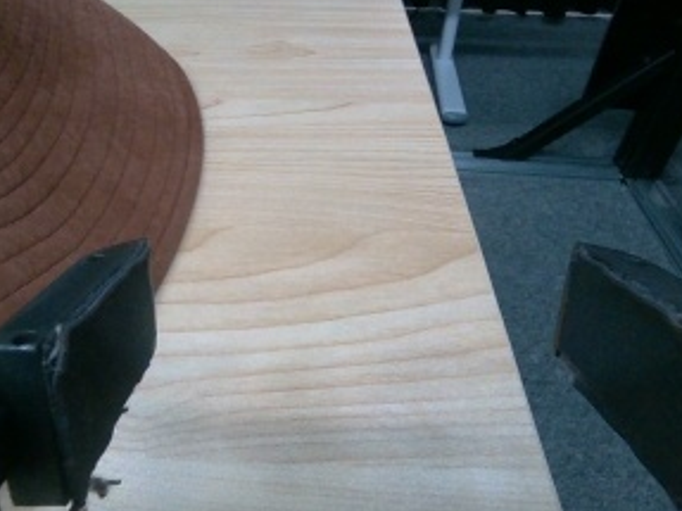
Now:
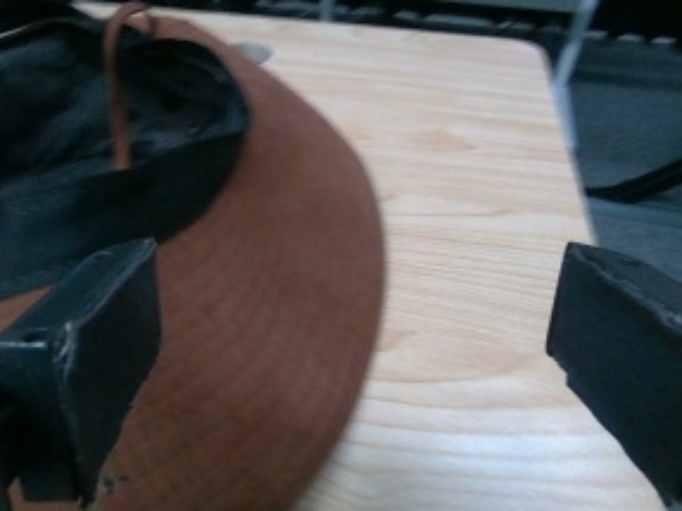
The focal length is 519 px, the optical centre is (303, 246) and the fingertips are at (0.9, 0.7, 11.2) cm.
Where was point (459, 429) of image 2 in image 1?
[276, 321]
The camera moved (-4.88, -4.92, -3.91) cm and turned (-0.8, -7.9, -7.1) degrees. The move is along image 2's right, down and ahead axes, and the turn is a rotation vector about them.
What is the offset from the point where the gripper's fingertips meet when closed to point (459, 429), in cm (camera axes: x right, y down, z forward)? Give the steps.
Match in image 1: (276, 321)
Lens distortion: small
Corrected for the turn = (276, 321) rotated by (0.8, 7.9, 7.1) degrees = (339, 314)
Shift in x = 339 - 459 = -120 px
Pixels from centre = 339 - 303 = 36 px
Depth = (focal length · move right - pixels from centre · move ahead) / shift = (519 · (-4.88) - 36 · (-3.91)) / (-120) = (-2532.72 - (-140.76)) / (-120) = -2391.96 / (-120) = 19.9 cm
Right of the camera = (x - centre x) · depth / focal length = (459 - 303) · 19.9 / 519 = 6.0 cm
Down from the camera = (y - centre y) · depth / focal length = (429 - 246) · 19.9 / 519 = 7.0 cm
From the fingertips = (right, down, depth) - fingertips = (6.0, 7.0, 19.9) - (0.9, 0.7, 11.2) = (5.1, 6.3, 8.7) cm
Would closing now pinch that exact spot? no
